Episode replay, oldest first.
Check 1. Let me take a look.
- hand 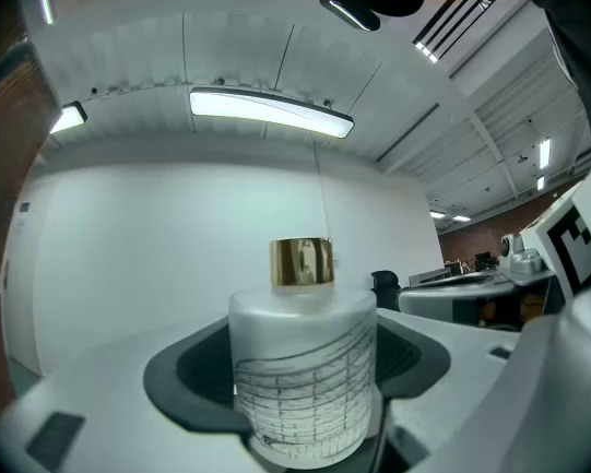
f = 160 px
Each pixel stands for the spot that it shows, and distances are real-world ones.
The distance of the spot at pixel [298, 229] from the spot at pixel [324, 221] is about 0.3 m.
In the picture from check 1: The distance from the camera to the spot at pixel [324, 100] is 1.2 m.
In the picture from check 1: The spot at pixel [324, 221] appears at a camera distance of 1.5 m.
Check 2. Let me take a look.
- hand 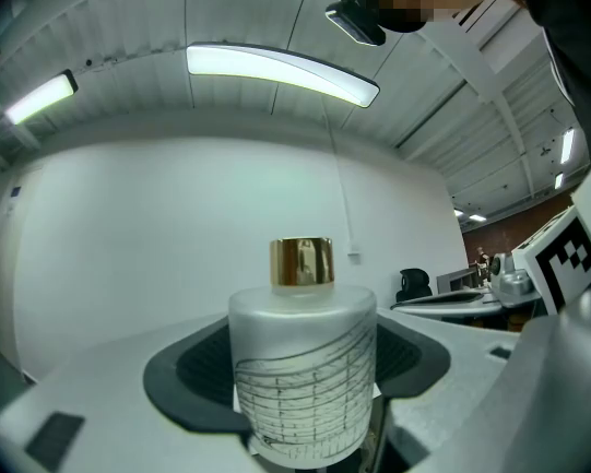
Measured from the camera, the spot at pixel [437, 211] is 1.6 m away.
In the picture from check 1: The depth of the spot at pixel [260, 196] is 1.4 m.
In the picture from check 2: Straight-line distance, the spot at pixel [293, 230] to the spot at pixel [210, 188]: 0.6 m.
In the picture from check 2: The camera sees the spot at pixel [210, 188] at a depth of 1.0 m.
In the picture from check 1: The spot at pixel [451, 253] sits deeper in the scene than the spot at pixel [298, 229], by 2.8 m.
